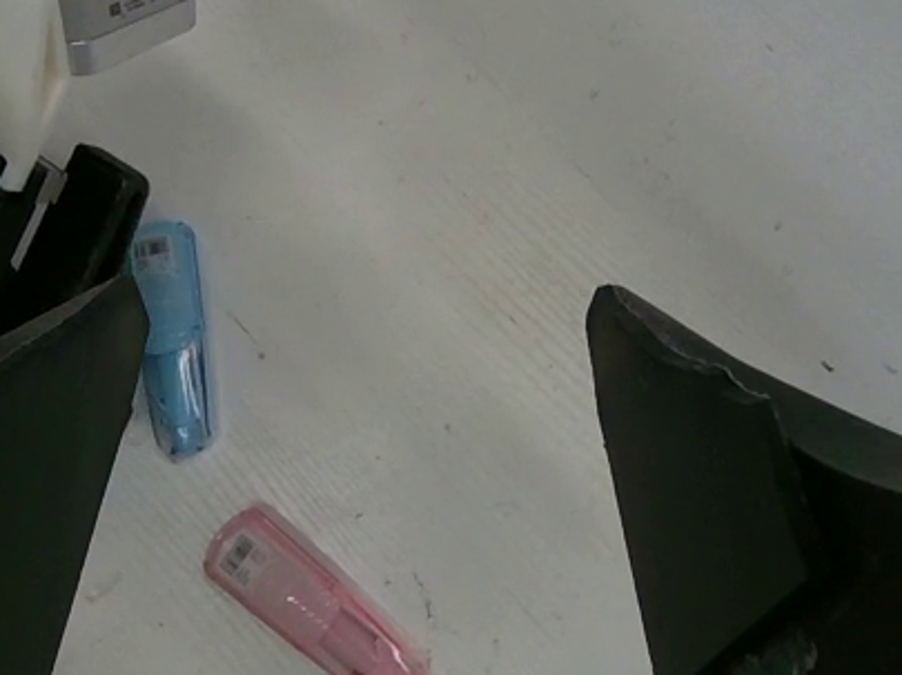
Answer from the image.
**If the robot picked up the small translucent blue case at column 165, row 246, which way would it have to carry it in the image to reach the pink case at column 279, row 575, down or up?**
down

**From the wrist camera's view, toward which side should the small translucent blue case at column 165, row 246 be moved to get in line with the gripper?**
right

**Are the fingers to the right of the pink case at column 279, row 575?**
yes

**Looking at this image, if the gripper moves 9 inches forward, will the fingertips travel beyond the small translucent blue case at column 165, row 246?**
yes

